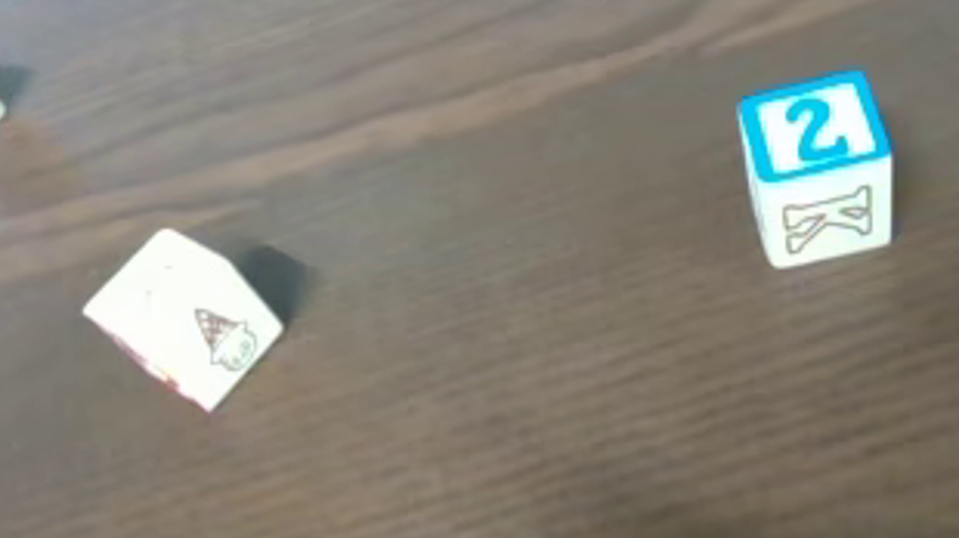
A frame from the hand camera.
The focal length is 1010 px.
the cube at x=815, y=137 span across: 1.2 in
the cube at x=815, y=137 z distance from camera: 8.7 in
